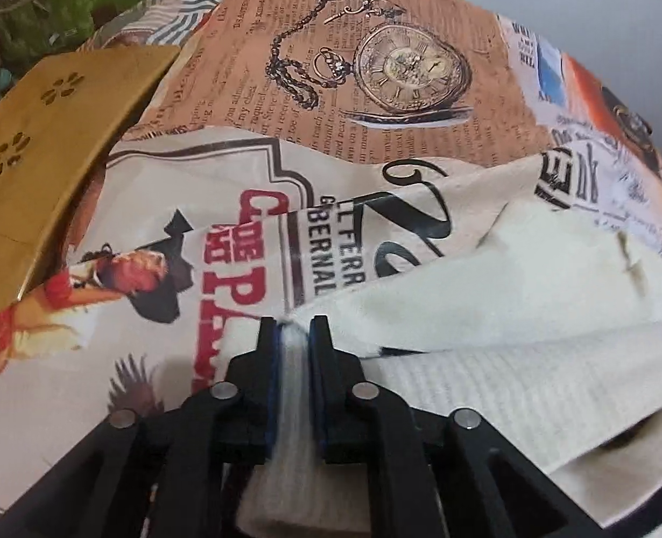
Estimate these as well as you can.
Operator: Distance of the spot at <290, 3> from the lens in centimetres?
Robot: Roughly 31.3 cm.
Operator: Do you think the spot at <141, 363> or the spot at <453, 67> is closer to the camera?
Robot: The spot at <141, 363>.
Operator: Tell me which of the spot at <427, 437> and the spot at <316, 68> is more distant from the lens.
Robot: The spot at <316, 68>.
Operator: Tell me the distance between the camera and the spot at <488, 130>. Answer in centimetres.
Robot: Roughly 26.8 cm.
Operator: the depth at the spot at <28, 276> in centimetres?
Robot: Roughly 20.2 cm.
